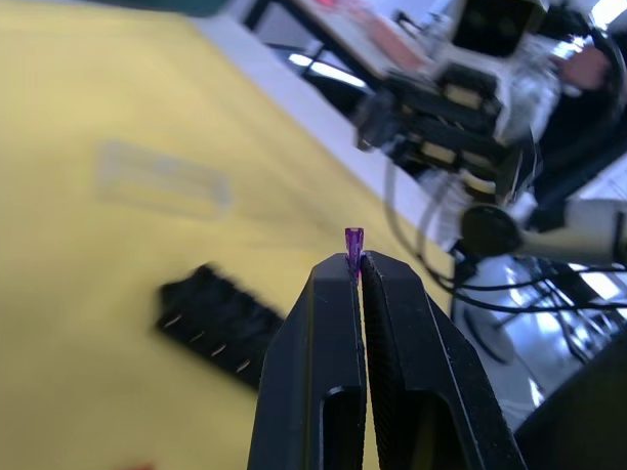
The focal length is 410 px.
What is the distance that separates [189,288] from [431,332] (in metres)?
0.196

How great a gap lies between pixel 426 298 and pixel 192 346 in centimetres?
19.1

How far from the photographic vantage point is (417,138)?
252 millimetres

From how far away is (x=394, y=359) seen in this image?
6.2 centimetres

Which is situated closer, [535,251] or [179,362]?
[179,362]

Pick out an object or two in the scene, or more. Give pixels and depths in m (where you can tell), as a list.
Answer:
- fuse [352,240]: 0.099 m
- clear cover [165,182]

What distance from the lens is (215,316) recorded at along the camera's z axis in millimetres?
229

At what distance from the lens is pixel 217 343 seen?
23.2 centimetres

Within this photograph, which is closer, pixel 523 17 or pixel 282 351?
pixel 282 351

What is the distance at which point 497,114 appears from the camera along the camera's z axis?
0.241 m

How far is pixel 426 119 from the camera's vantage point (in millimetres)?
245

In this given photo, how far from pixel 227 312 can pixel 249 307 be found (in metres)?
0.017

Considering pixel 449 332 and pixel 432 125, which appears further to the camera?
pixel 432 125

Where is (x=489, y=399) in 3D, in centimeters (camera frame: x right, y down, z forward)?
(2.6, 2.4, 5.9)

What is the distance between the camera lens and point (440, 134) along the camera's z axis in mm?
247

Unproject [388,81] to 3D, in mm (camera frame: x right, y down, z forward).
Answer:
(46, -95, 248)

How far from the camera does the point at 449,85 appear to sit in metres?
0.242

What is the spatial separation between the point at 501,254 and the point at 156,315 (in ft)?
1.011
